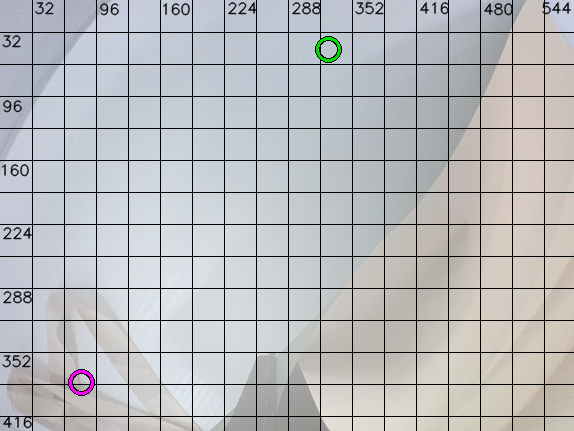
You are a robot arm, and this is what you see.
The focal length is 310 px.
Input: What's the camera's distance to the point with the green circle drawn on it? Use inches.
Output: 7.2
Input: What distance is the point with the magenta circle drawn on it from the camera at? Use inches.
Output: 6.6
